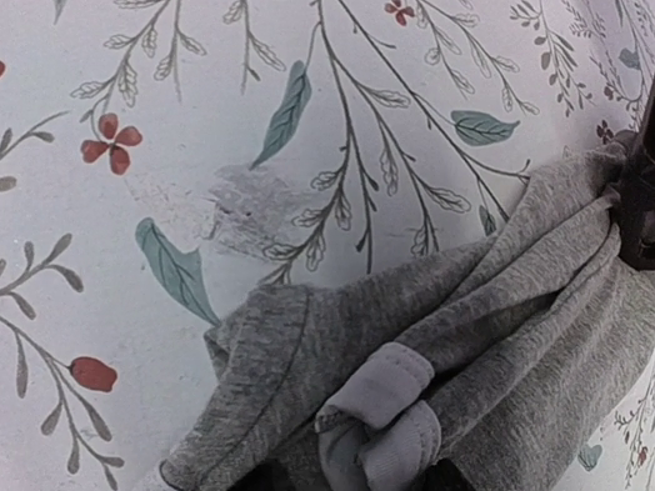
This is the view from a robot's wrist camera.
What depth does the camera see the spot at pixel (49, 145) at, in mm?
Roughly 86 mm
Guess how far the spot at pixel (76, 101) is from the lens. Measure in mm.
Roughly 89 mm
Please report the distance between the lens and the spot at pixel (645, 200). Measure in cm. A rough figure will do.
Roughly 11 cm
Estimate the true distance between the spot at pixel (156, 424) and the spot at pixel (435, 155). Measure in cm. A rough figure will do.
Roughly 11 cm
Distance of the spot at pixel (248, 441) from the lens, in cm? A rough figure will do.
Roughly 9 cm
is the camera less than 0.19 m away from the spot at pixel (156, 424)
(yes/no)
Yes
